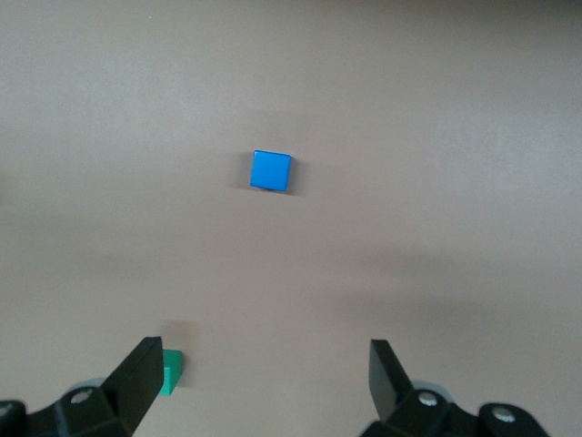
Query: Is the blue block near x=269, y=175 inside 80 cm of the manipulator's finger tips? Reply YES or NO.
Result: YES
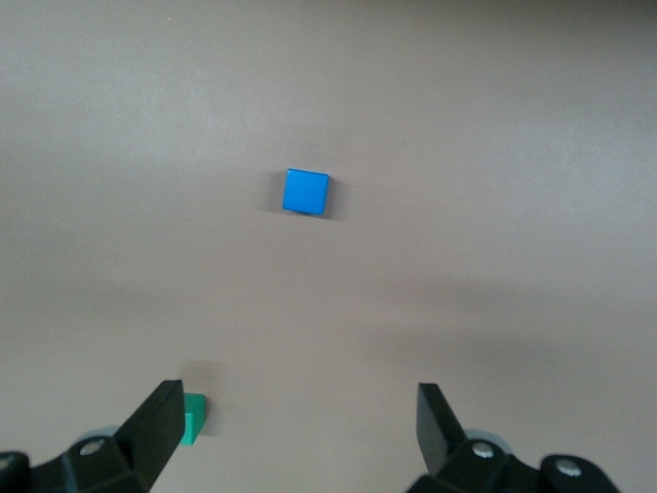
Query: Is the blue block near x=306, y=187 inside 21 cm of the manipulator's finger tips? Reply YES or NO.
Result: NO
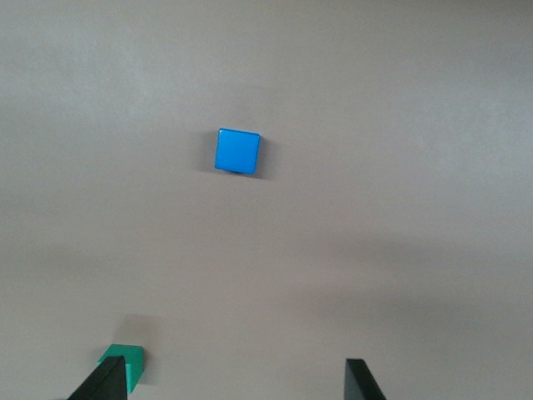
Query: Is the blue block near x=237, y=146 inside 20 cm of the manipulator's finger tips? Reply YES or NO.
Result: NO
